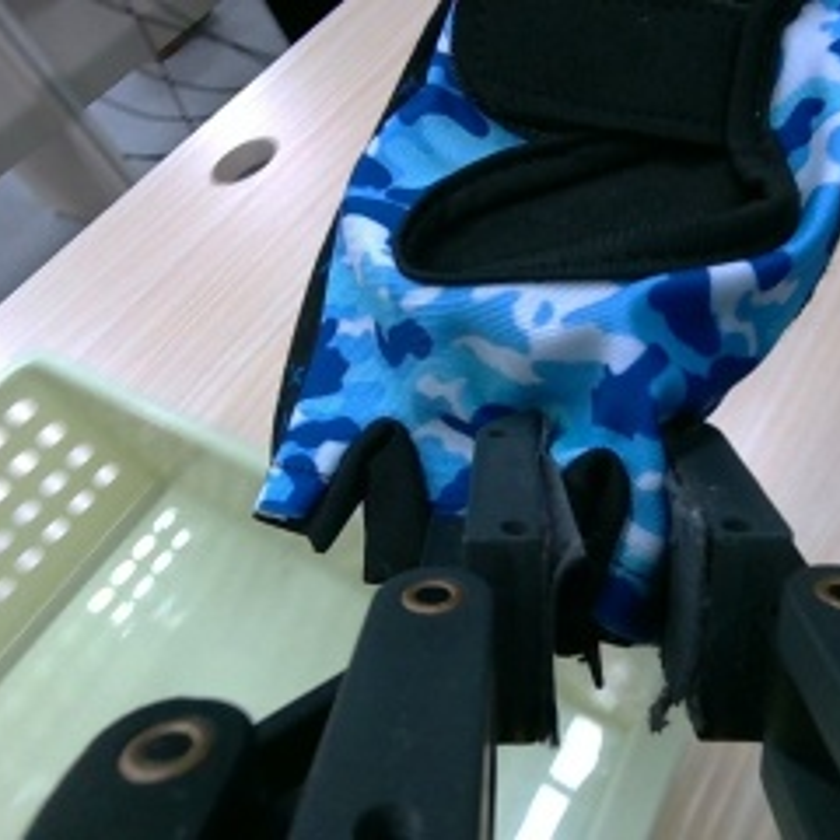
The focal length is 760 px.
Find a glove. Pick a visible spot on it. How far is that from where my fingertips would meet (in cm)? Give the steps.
Where the fingertips would meet: at (597, 470), depth: about 11.4 cm
Glove: at (600, 190), depth: about 9.6 cm
Forward = object depth - fingertip depth = 9.6 - 11.4 = -1.8 cm
Right of the fingertips: about -0.1 cm
Down from the fingertips: about -3.7 cm
Distance = sqrt(forward^2 + right^2 + down^2) = sqrt((-1.8)^2 + (-0.1)^2 + (-3.7)^2) = 4.1 cm
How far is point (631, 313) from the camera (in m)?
0.086
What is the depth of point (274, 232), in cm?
45.7
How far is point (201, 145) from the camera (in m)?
0.556
